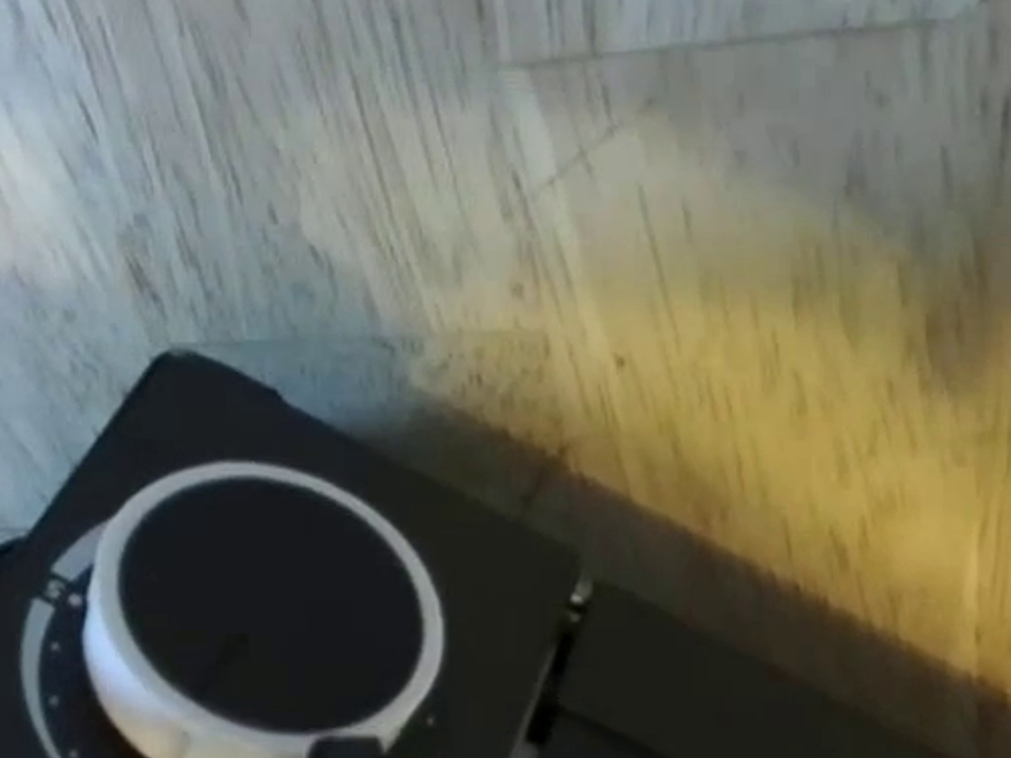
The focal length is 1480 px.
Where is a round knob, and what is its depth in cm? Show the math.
Position in the image: (259, 599)
Edges: (102, 708), (402, 536)
Size in pixels = √((402 - 102)² + (708 - 536)²) = 346 px
Physical size ≈ 4.5 cm
Depth = focal length × physical size / size in pixels = 1480 × 4.5 / 346 = 19.2 cm
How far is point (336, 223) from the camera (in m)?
0.234
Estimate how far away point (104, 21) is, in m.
0.222
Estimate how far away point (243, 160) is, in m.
0.230
